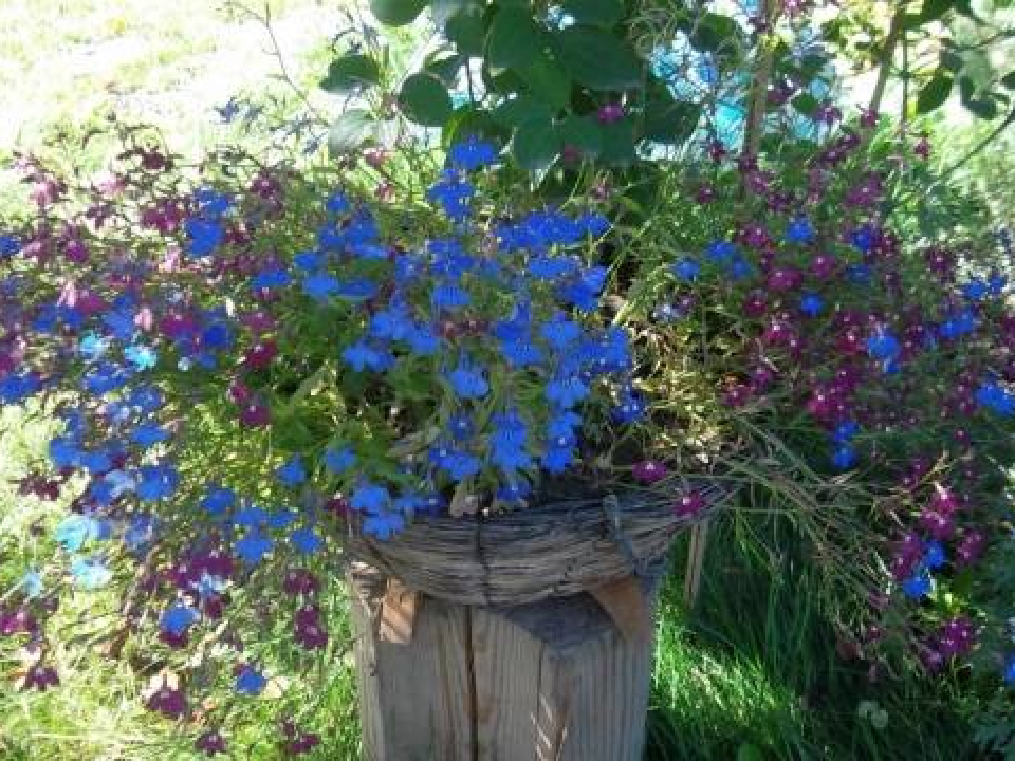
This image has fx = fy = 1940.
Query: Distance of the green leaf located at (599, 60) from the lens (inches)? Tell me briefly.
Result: Approximately 43.0 in.
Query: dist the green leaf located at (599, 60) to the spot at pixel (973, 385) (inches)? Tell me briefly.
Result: approx 11.3 in
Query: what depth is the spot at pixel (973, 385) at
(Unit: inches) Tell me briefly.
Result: Looks like 44.3 in.
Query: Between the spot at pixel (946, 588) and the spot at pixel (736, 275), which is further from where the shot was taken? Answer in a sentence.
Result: The spot at pixel (946, 588) sits farther back.
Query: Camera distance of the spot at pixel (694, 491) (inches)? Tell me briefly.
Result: 42.7 in or so.
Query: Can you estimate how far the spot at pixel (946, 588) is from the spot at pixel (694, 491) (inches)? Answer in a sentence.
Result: It comes to 15.1 in.
